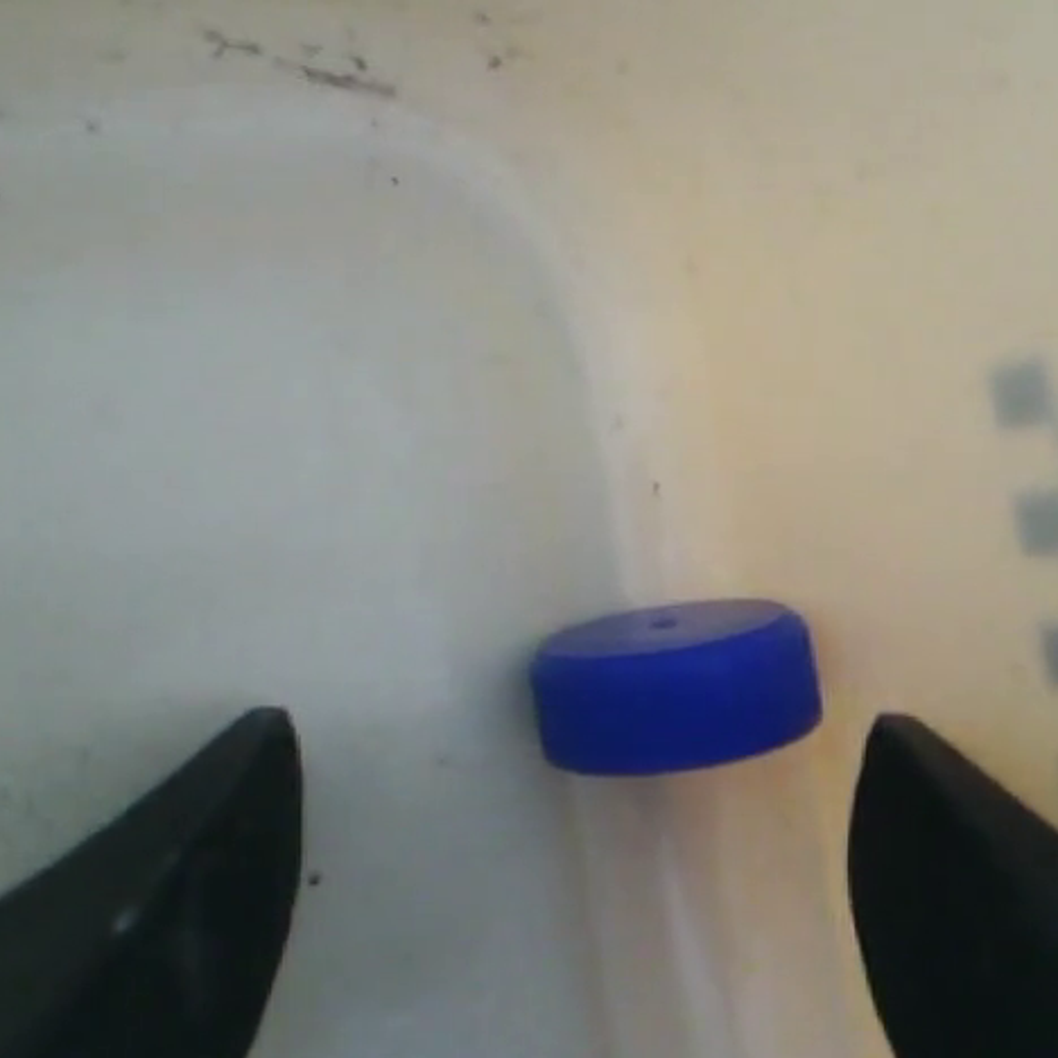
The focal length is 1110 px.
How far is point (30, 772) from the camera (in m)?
0.113
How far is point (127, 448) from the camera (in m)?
0.120
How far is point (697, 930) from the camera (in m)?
0.140
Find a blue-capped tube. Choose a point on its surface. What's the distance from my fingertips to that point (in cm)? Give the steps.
Where the fingertips would meet: at (588, 791), depth ≈ 12.0 cm
Blue-capped tube: at (677, 686), depth ≈ 11.5 cm
Ahead = object depth - fingertip depth = 11.5 - 12.0 = -0.5 cm
Right of the fingertips ≈ 0.9 cm
Down from the fingertips ≈ -1.2 cm
Straight-line distance = √(ahead² + right² + down²) = √((-0.5)² + 0.9² + (-1.2)²) = 1.6 cm
